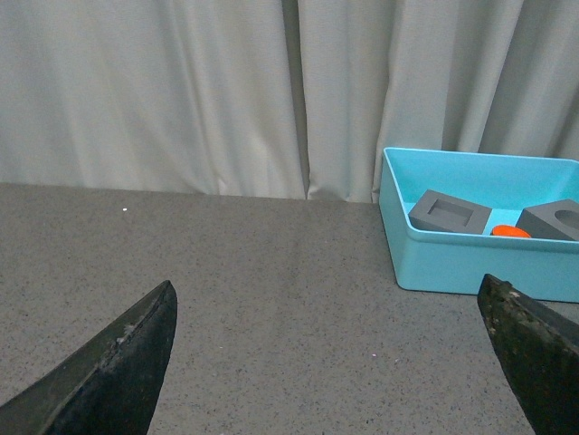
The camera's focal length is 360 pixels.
Quick one: fingertip distance to the blue box located at (432, 260)? Tell me briefly.
About 37.3 centimeters from the blue box located at (432, 260).

